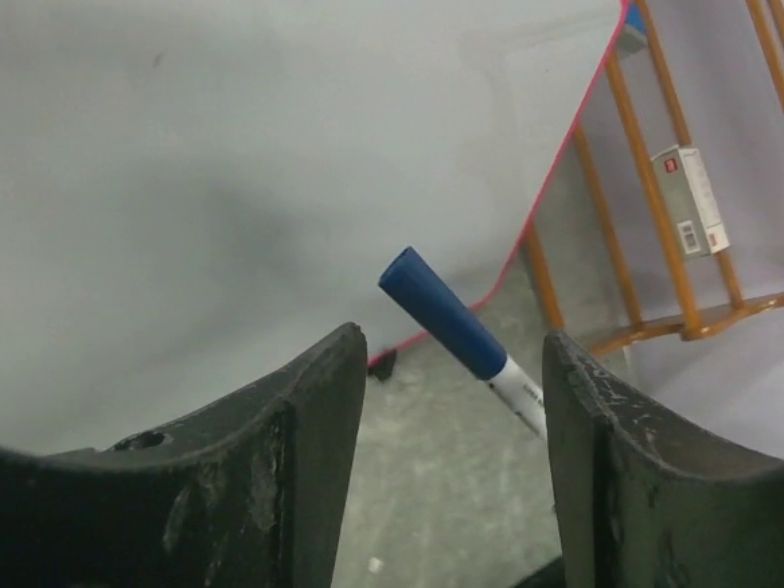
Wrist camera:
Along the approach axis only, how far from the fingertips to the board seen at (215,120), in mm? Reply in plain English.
Counting only the direction the gripper points, the board seen at (215,120) is ahead of the jaw tips by 100 millimeters.
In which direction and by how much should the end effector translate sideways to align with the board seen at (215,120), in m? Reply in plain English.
With respect to the gripper tips, the lateral displacement of the board seen at (215,120) is 0.094 meters to the left.
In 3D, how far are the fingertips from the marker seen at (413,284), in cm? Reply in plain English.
The Euclidean distance from the gripper fingertips to the marker seen at (413,284) is 2.2 centimeters.
